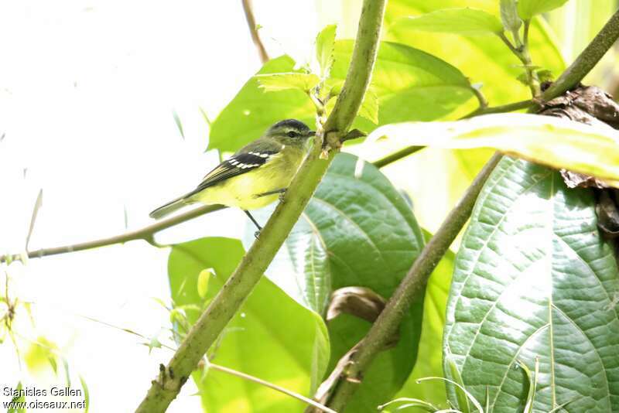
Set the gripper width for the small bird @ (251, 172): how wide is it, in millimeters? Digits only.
37
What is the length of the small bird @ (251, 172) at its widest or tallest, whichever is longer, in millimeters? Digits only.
110
